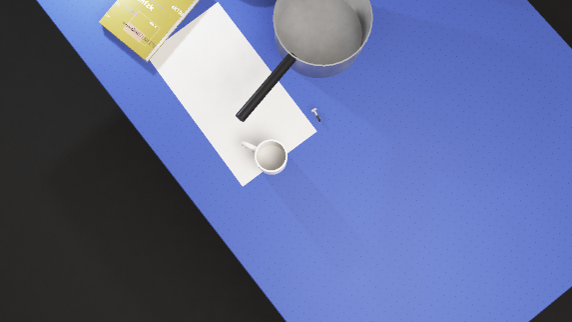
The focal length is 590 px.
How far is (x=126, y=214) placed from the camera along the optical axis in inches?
78.34

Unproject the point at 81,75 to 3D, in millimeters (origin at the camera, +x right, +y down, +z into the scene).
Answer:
(-717, -299, 2033)

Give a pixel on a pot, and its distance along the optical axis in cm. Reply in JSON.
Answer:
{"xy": [316, 29], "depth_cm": 131.1}

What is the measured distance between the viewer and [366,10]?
1.233m

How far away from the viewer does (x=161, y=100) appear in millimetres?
1297

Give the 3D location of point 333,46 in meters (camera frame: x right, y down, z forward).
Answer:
(0.104, -0.251, 1.308)

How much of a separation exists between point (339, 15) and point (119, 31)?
1.602 ft

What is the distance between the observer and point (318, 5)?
1.316 meters

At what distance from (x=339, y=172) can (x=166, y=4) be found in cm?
53.0

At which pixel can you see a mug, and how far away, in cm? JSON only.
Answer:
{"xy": [269, 156], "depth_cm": 128.4}

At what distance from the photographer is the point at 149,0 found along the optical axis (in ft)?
4.240

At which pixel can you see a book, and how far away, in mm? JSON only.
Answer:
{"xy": [152, 8], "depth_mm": 1291}

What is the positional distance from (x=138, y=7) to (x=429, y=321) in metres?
0.916

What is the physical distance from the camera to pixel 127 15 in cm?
128.9

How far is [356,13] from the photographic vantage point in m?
1.311

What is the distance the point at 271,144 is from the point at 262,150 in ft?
0.091

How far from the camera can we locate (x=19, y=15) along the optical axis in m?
2.051
